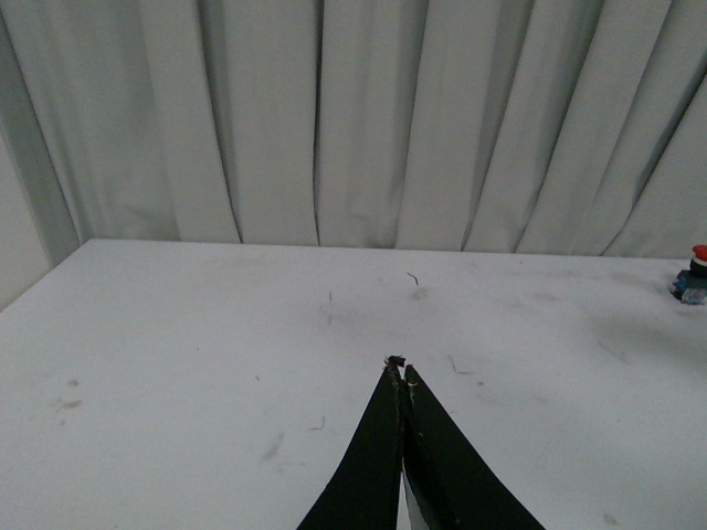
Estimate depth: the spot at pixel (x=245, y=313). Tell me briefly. The camera sees the spot at pixel (x=245, y=313) at a depth of 0.549 m.
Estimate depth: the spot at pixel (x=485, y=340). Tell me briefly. The camera sees the spot at pixel (x=485, y=340) at a depth of 0.518 m.
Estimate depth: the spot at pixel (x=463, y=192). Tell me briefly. The camera sees the spot at pixel (x=463, y=192) at a depth of 0.630 m.
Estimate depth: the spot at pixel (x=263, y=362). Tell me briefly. The camera sees the spot at pixel (x=263, y=362) at a depth of 0.473 m.
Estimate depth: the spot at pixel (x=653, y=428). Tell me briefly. The camera sees the spot at pixel (x=653, y=428) at a depth of 0.414 m.
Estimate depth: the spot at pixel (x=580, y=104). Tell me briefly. The camera sees the spot at pixel (x=580, y=104) at a depth of 0.542 m.
